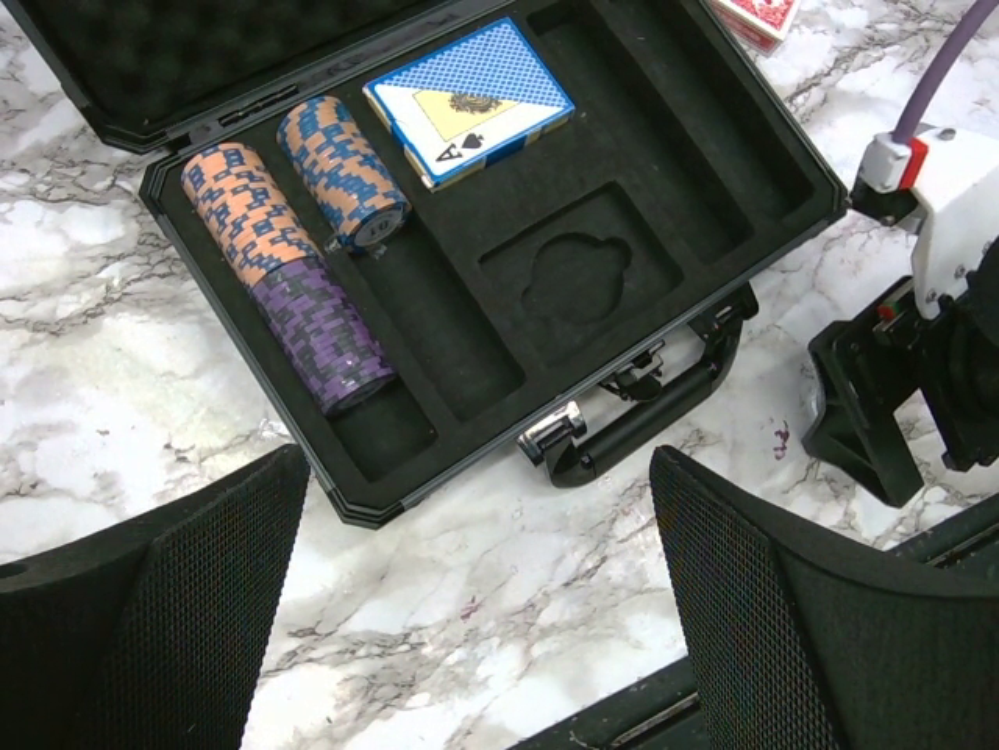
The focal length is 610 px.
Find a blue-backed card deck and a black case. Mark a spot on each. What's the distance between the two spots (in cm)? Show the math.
Blue-backed card deck: at (476, 100), depth ≈ 31.6 cm
Black case: at (533, 280), depth ≈ 33.0 cm
Difference across the image ≈ 9.6 cm
Depth difference = 33.0 - 31.6 = 1.4 cm
Total distance = √(difference across the image² + depth difference²) = √(9.6² + 1.4²) = 9.7 cm
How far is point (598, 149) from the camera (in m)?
0.331
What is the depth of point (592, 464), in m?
0.338
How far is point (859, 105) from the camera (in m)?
0.436
